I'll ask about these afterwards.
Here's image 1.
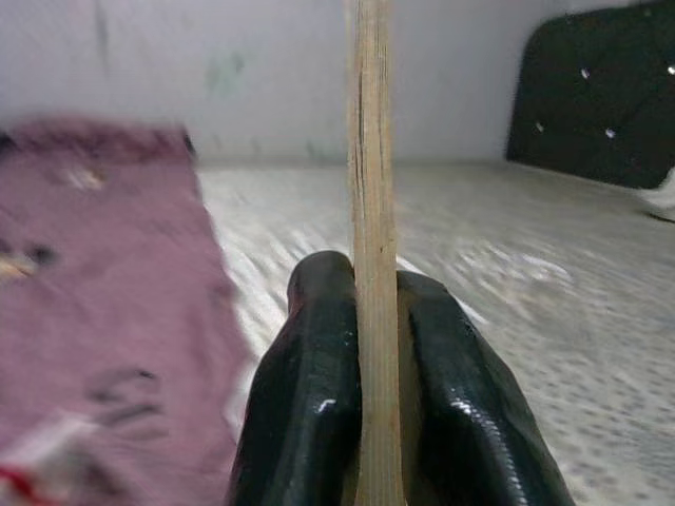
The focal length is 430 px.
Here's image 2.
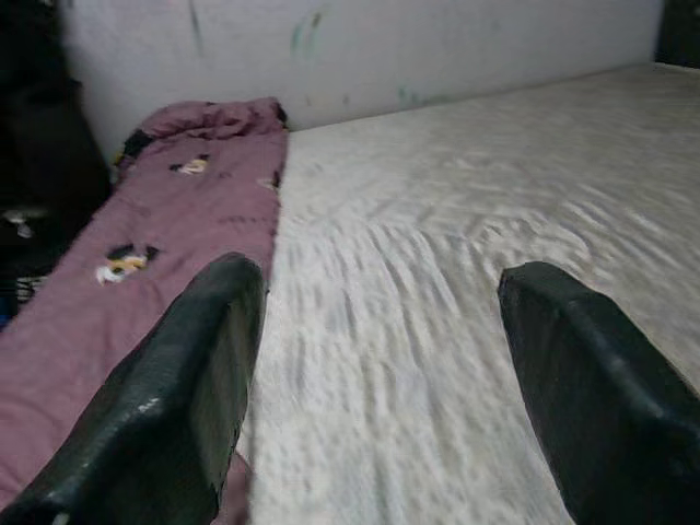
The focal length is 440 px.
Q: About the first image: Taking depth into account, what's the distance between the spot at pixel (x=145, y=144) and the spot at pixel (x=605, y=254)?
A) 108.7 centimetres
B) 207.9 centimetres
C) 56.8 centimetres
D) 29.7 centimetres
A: A
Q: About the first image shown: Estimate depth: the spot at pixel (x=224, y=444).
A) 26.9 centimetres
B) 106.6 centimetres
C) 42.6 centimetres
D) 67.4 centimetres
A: A
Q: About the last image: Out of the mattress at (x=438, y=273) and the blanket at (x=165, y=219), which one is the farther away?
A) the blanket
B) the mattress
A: A
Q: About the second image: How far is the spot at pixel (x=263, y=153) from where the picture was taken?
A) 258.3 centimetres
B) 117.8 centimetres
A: B
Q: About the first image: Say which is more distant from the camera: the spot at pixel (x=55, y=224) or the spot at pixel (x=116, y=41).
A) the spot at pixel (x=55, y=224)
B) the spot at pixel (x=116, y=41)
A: B
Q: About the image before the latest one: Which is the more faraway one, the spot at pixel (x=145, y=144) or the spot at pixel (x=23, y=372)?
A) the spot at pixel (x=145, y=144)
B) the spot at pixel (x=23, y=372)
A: A
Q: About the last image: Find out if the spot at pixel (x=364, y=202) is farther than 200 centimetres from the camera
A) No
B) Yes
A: A
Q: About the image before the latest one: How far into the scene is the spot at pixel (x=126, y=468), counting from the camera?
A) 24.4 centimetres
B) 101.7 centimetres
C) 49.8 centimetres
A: A
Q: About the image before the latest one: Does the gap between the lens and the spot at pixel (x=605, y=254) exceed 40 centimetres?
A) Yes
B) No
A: A
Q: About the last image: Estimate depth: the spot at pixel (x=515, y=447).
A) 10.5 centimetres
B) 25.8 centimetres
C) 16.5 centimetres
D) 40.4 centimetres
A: D
